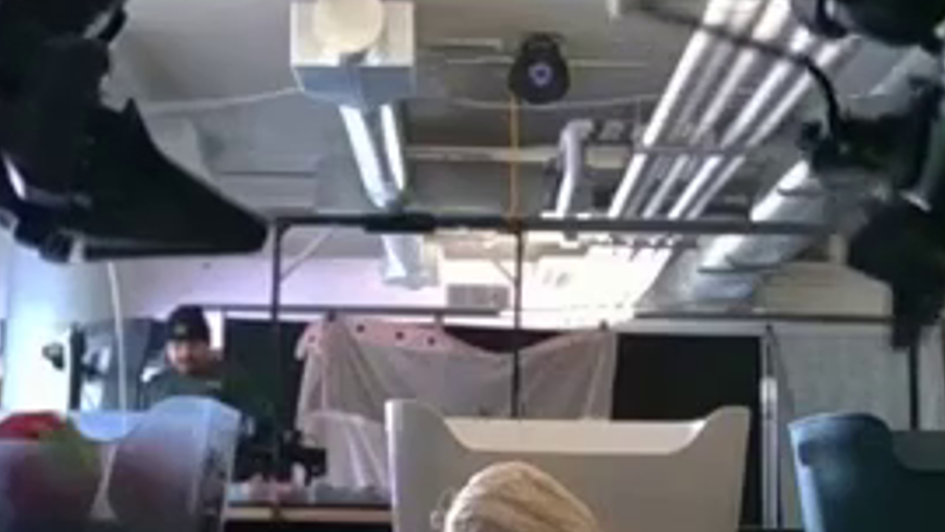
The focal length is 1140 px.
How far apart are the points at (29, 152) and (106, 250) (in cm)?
10.8
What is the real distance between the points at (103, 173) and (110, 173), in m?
0.003
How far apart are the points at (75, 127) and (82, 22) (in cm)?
9.1
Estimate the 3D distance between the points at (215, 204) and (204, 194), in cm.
0.6
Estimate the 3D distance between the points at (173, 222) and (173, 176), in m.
0.018
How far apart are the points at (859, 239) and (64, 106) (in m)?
0.349
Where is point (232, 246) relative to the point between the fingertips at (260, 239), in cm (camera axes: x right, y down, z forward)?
-1.0, 0.4, -0.9
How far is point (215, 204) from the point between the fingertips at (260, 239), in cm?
2.8
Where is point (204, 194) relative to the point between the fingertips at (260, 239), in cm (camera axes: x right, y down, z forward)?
-1.9, -1.6, -2.3
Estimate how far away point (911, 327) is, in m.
0.620
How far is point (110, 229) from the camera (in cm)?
45.1
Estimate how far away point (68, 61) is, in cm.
38.4
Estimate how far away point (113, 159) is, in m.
0.439
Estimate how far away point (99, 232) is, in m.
0.447
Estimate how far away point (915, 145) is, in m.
0.560
